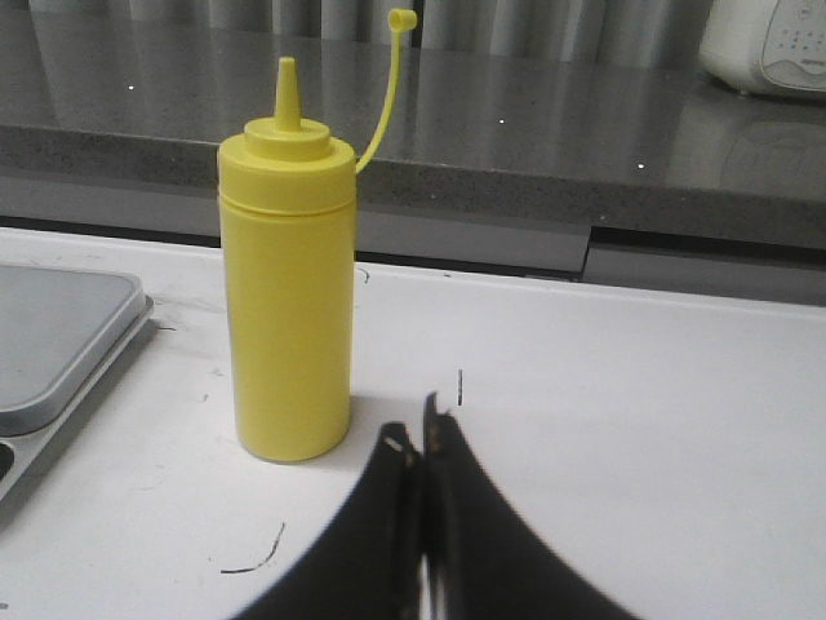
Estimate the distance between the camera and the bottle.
26.1 cm
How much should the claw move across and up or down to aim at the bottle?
left by 5.5 cm, then up by 2.6 cm
